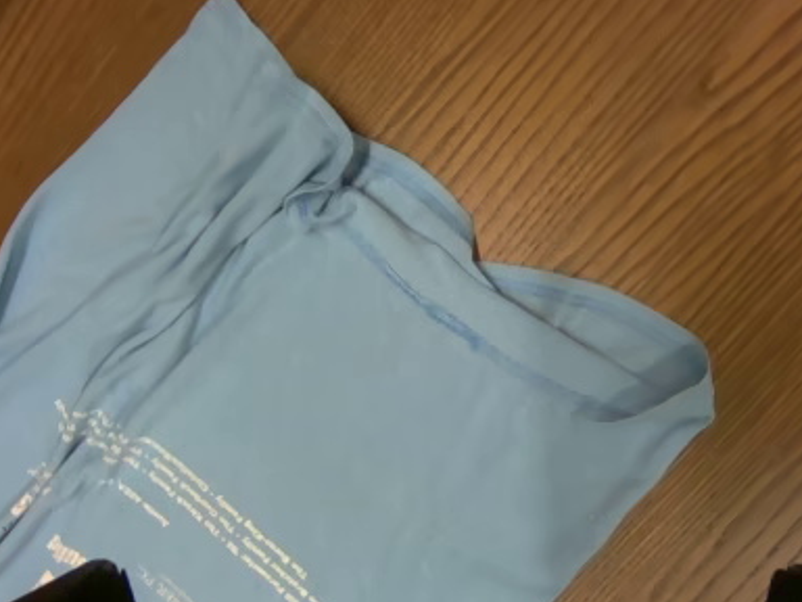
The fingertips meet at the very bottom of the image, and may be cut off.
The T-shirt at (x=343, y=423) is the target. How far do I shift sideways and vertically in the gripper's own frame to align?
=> left: 2.5 inches and down: 5.3 inches
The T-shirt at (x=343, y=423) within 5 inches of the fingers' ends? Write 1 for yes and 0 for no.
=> 0
